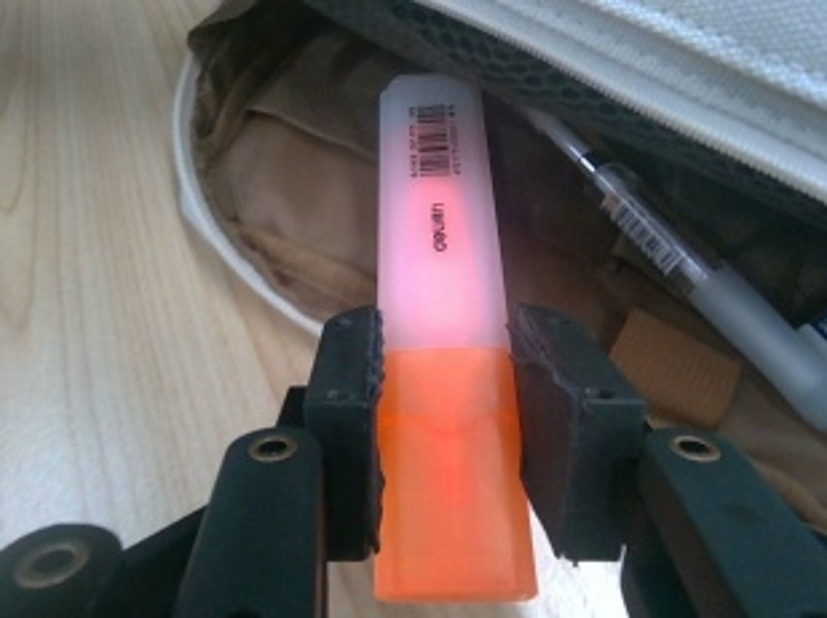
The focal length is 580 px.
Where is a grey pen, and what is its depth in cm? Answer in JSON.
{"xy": [814, 386], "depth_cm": 11.8}
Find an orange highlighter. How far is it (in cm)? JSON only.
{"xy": [456, 549], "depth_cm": 7.2}
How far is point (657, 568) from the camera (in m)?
0.065
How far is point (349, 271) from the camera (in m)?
0.146
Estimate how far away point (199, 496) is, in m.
0.130
